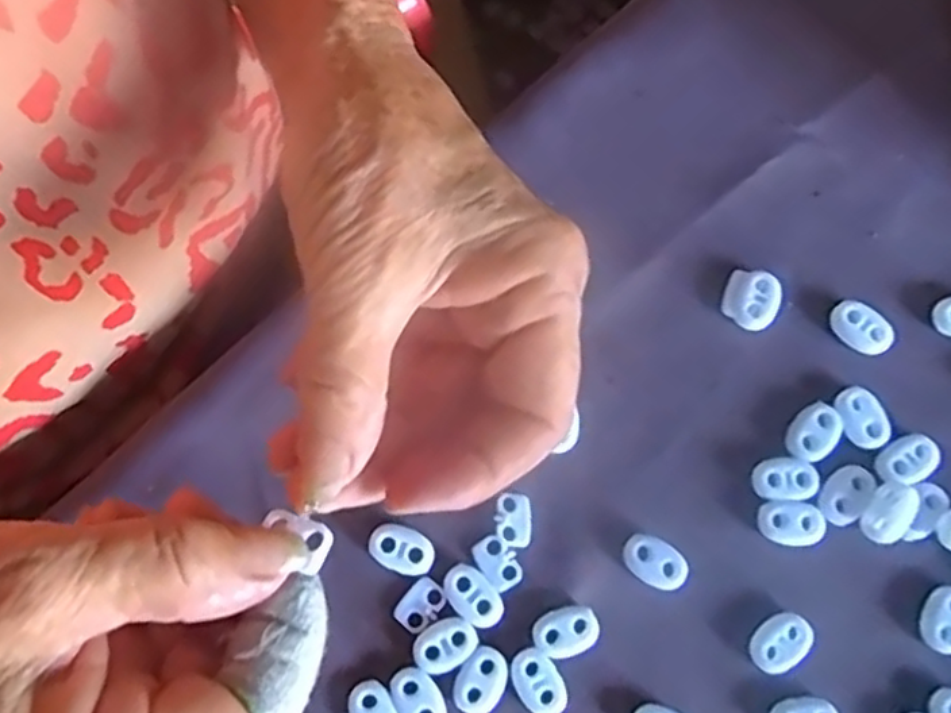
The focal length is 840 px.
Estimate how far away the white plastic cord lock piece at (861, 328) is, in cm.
31.0
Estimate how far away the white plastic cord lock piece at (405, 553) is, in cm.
29.6
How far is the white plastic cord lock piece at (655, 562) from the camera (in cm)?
29.4
